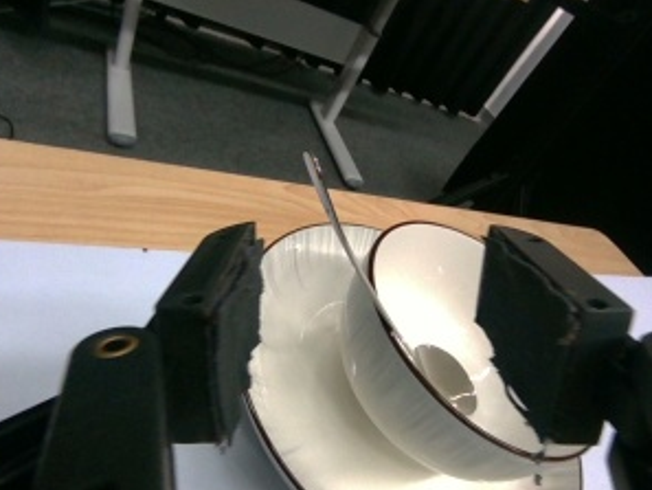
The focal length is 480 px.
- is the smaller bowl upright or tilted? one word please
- tilted
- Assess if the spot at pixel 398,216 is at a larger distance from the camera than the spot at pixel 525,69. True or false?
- False.
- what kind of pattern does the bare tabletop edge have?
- light wood grain
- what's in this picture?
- a robot gripper is reaching toward a white bowl with a metal spoon in it, resting on a larger white dish on a table.
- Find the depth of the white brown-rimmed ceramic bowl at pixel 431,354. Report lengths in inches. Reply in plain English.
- The z-distance from the camera to the white brown-rimmed ceramic bowl at pixel 431,354 is 9.1 inches.
